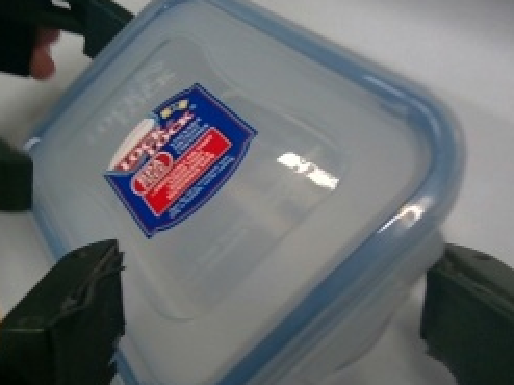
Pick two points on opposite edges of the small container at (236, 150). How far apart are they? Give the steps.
Actual size ≈ 12.4 cm
Edges: (73, 88), (377, 334)
Apparent size = √((377 − 73)² + (334 − 88)²) = 391 px
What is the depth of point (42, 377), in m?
0.063
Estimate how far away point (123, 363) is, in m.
0.102
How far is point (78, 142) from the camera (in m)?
0.140
